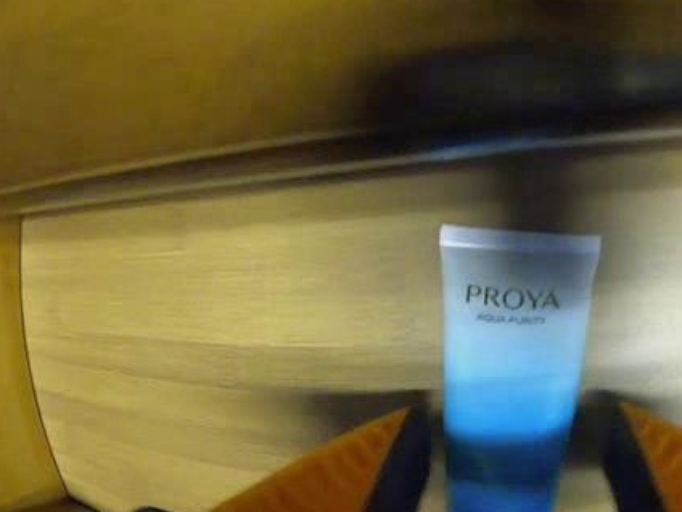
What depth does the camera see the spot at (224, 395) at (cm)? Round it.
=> ~16 centimeters
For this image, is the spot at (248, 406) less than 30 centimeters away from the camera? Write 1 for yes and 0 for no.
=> 1
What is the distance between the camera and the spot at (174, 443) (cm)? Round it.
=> ~17 centimeters
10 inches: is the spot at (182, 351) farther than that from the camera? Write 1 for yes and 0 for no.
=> 0
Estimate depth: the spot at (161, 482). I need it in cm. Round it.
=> ~18 centimeters
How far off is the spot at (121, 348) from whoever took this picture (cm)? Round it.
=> ~18 centimeters
